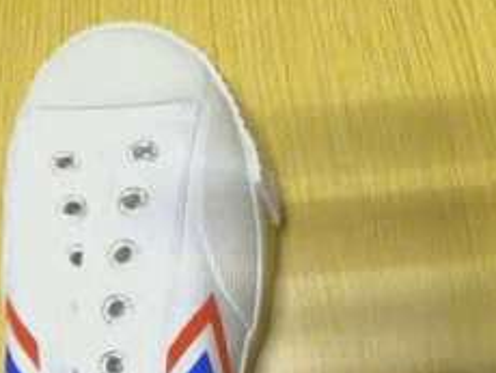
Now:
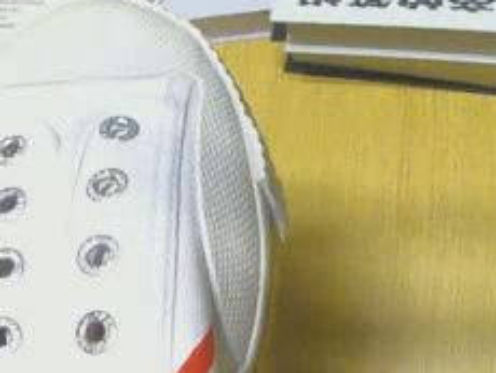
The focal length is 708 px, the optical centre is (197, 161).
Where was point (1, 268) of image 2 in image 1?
moved
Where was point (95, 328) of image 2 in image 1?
moved
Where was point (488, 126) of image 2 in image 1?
out of view
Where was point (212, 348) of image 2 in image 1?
moved
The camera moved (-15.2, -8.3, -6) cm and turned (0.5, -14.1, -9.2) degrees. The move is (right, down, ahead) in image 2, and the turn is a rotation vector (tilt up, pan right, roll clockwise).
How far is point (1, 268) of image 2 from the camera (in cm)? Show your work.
Same point in image 1: it moved, so can't triangulate
Depth: about 14.1 cm
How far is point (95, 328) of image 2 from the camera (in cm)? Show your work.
Same point in image 1: it moved, so can't triangulate
Depth: about 13.3 cm
